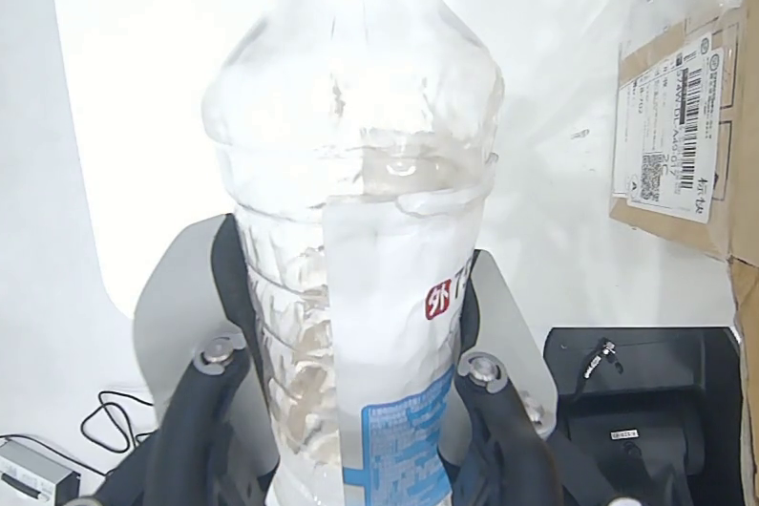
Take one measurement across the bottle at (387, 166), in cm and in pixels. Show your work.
Physical span ≈ 5.6 cm
Endpoints: (217, 148), (492, 178)
Apparent span = √((492 − 217)² + (178 − 148)²) = 277 px
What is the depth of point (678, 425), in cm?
72.6
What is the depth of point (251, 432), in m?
0.096
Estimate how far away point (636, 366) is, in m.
0.727
